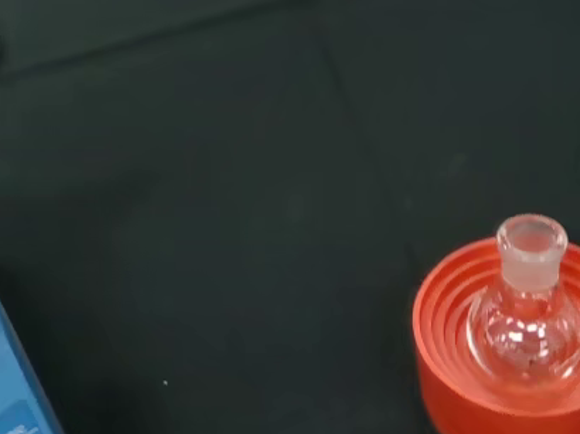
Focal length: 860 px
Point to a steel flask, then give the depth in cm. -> This image doesn't seem to have a steel flask in it.
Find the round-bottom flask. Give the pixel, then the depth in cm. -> (529,326), 36.4 cm
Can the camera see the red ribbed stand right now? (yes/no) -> yes
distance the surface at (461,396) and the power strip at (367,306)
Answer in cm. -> I can't tell, because I don't see any power strip.
